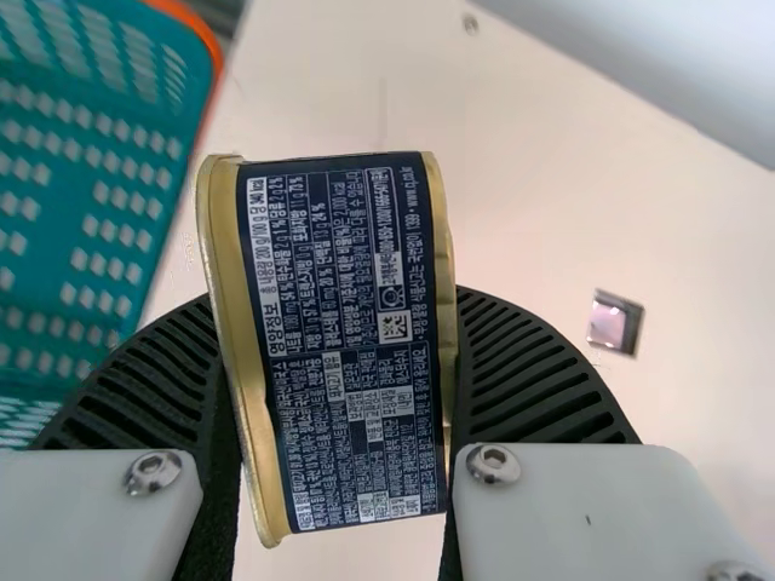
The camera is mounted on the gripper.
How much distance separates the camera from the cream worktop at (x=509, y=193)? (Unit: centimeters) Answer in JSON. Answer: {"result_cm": 40.8}
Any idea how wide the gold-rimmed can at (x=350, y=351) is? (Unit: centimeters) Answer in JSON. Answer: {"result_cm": 4.8}
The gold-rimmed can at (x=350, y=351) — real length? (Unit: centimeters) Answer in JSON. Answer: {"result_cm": 8.1}
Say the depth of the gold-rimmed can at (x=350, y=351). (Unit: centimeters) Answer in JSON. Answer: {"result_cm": 9.7}
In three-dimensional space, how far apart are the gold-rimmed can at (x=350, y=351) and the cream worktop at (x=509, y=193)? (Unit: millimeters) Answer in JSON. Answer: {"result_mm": 343}
